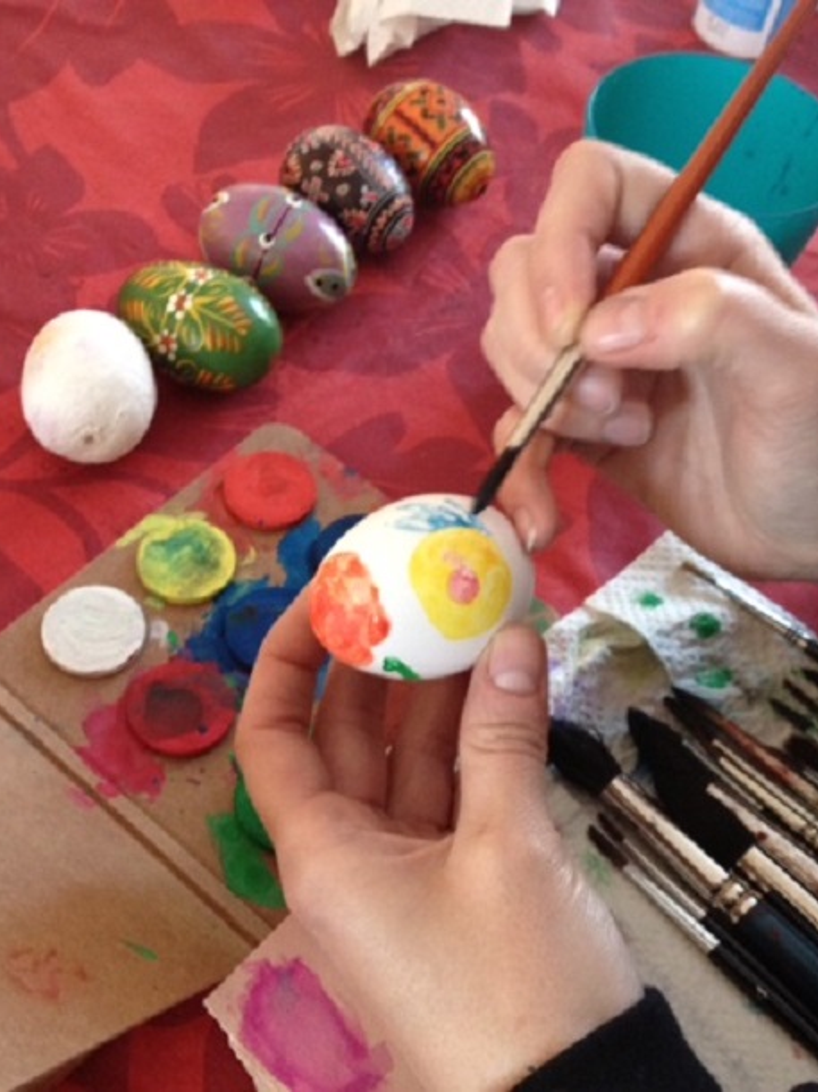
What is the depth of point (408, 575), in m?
0.333
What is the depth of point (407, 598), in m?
0.333
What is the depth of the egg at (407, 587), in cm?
35.5
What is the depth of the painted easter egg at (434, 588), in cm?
35.5
